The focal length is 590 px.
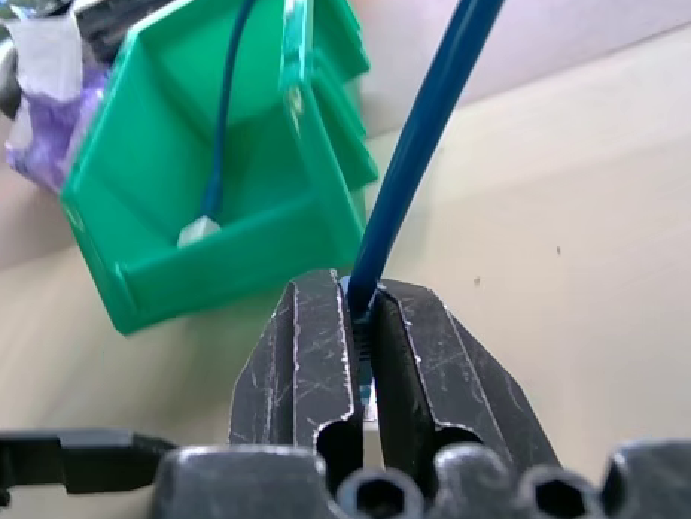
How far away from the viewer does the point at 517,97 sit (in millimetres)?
248

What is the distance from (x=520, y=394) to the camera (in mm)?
71

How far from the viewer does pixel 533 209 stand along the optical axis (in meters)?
0.22

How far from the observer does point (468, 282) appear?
8.32 inches

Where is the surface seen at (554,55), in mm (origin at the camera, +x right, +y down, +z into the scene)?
(87, -85, 252)

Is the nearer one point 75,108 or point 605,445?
point 605,445

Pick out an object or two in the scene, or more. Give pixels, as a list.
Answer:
- darker cord (228, 88)

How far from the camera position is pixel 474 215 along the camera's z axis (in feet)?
0.74

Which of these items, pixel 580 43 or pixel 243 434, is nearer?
pixel 243 434

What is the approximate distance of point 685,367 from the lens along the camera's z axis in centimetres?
16.1

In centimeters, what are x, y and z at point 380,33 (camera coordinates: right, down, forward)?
(1.8, -11.9, 31.4)

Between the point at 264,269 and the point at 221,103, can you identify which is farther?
the point at 221,103

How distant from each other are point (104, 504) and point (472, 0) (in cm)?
23.4

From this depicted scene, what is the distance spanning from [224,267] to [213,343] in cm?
4.3

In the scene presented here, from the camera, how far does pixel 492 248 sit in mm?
215

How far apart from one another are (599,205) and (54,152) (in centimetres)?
30.1

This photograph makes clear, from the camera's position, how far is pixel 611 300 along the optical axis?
183 mm
